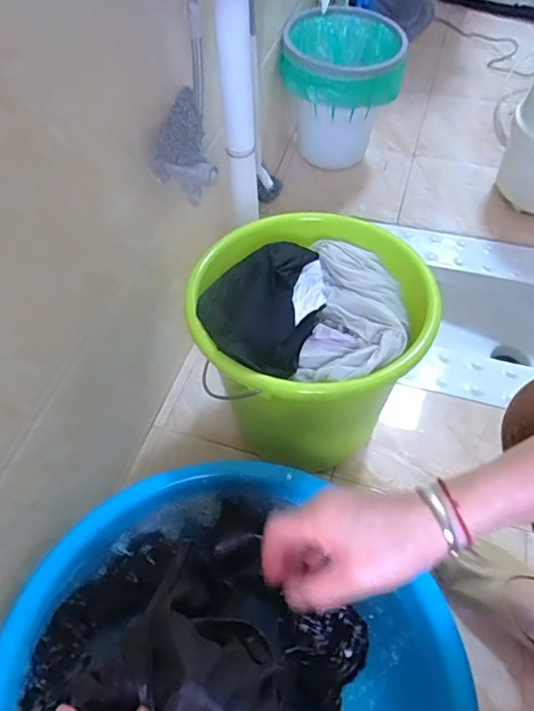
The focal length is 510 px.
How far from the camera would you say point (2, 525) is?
0.56 m

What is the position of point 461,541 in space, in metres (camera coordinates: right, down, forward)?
(0.124, 0.119, 0.328)

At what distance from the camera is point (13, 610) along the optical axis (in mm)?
603

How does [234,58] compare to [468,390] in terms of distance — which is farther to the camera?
[468,390]

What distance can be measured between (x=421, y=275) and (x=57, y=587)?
60.1 centimetres

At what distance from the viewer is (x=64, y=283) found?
57.9cm

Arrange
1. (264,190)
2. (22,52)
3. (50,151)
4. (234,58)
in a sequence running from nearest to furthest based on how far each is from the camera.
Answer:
(22,52) → (50,151) → (234,58) → (264,190)

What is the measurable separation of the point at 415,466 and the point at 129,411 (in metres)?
0.47

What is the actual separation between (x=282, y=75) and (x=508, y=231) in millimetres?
597

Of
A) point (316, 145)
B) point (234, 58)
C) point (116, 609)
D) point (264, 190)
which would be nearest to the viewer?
point (116, 609)

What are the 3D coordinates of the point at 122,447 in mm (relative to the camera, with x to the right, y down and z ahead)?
(-231, 148, 824)

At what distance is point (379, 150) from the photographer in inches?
50.42

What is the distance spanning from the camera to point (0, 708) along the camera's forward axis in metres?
0.54

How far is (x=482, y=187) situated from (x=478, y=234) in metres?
0.19

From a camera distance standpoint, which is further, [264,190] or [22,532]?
[264,190]

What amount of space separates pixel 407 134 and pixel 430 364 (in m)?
0.71

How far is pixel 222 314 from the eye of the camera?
2.047 ft

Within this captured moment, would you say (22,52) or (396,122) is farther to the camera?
(396,122)

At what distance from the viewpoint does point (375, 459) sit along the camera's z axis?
33.01 inches

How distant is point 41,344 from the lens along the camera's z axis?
0.57m

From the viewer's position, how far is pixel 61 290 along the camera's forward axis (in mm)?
577

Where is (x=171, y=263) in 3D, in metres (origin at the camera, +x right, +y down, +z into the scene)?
(-0.146, -0.141, 0.788)

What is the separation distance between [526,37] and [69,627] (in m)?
1.85
